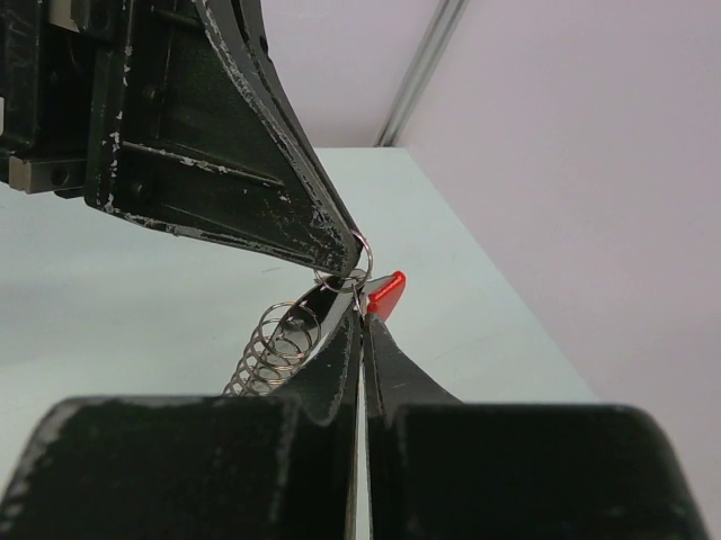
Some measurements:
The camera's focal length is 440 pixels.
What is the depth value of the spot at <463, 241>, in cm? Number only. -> 75.7
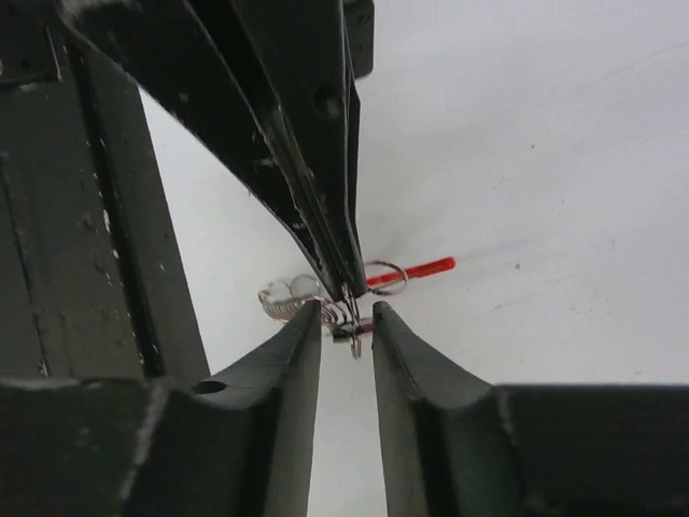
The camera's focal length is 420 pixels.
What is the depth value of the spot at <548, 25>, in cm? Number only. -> 35.1
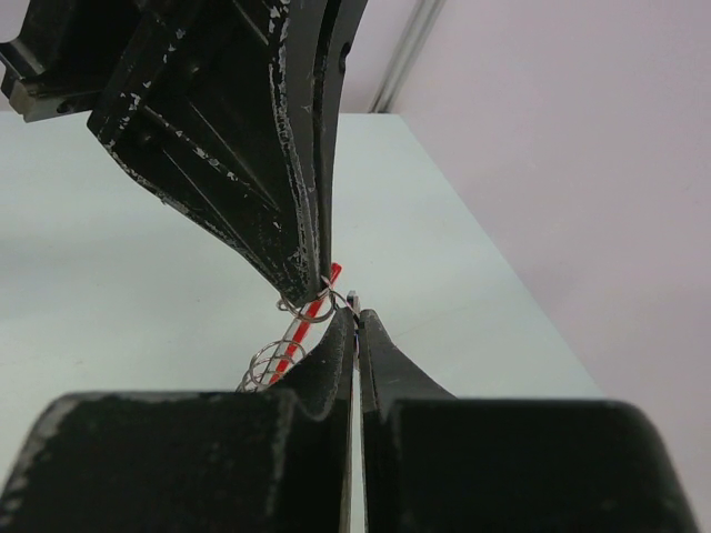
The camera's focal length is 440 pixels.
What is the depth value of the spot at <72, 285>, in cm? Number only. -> 43.3
